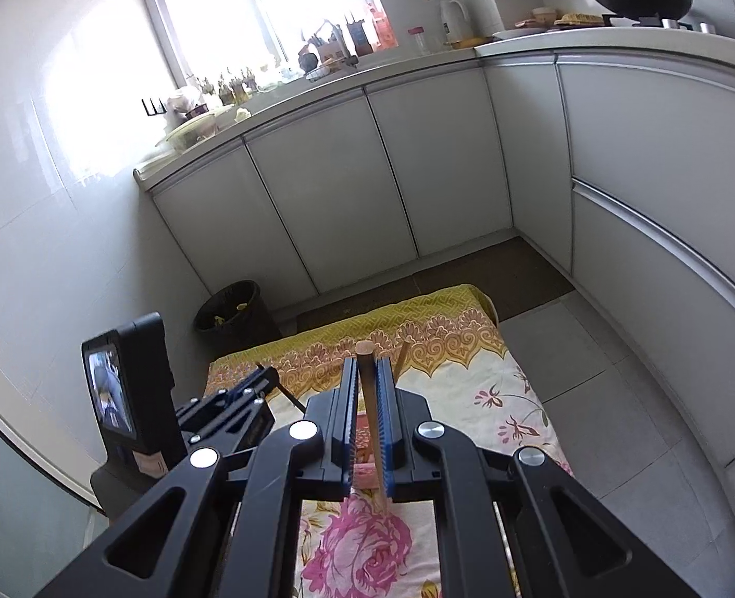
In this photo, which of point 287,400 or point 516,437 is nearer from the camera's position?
point 516,437

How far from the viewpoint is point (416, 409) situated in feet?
0.293

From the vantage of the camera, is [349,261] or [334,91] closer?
[334,91]

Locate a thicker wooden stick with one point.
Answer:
(368,393)

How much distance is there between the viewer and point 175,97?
3.613 ft

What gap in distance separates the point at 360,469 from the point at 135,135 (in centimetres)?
127.0

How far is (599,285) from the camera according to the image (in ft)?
2.307

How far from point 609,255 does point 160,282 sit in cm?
127.6

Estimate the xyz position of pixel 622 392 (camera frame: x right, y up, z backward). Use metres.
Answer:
(0.643, -0.243, -0.596)

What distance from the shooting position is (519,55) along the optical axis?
1.917 feet

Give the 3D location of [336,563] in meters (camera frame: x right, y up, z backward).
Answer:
(-0.039, -0.340, -0.308)

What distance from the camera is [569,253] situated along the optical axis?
81.6 centimetres

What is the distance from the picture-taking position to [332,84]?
0.794 m

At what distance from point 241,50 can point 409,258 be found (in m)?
1.319

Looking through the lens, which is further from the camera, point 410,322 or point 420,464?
point 410,322

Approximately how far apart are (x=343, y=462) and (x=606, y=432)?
0.790 metres

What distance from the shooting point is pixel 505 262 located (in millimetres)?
1146

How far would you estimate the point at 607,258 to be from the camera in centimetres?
63.2
